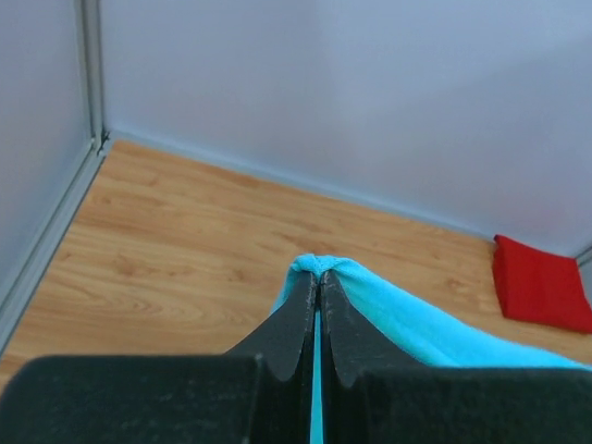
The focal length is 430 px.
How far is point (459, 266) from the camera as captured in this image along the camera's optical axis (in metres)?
0.929

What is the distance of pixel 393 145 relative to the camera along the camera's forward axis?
0.841 meters

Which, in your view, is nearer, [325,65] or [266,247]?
[325,65]

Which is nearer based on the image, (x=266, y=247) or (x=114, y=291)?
(x=114, y=291)

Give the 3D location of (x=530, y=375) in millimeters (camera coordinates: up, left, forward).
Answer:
(-12, -18, 32)

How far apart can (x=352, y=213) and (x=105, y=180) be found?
0.493 metres

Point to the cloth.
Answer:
(423, 327)

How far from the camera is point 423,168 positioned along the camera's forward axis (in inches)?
34.64

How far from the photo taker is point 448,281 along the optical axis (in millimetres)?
891

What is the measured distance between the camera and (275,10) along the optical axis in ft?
2.168

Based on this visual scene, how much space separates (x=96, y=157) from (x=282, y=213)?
37.2 cm

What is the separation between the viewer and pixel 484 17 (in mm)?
634

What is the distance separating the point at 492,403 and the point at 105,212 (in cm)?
80.0

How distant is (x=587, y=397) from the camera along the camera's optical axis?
0.030 metres

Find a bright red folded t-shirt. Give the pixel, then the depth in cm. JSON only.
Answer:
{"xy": [542, 284], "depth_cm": 93.0}

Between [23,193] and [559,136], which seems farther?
[559,136]

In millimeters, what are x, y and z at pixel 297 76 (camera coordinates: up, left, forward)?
(255, -4, 745)

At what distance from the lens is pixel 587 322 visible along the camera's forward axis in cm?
90.3

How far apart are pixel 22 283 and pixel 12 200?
0.411 ft
